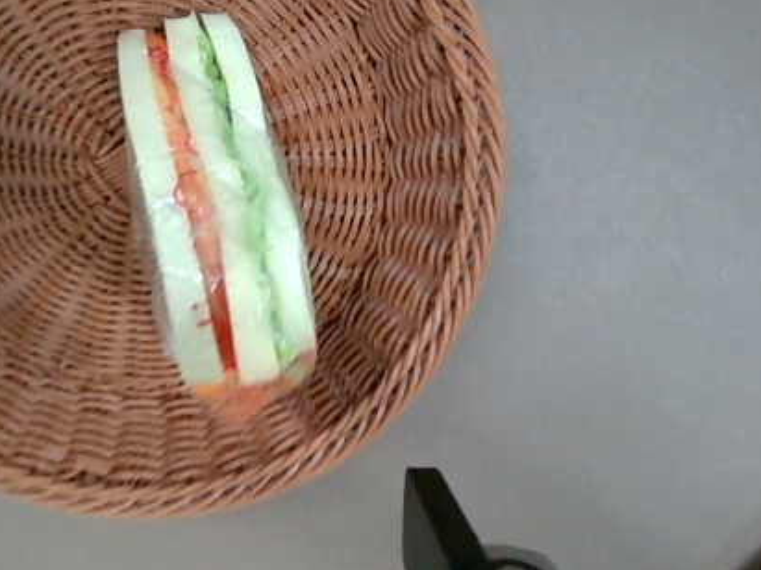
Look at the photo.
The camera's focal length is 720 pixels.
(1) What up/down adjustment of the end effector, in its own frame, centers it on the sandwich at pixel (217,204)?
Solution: It's 53 millimetres up.
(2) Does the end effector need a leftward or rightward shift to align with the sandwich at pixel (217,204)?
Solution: Left, as far as I can tell.
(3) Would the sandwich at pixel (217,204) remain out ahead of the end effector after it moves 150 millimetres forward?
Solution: No
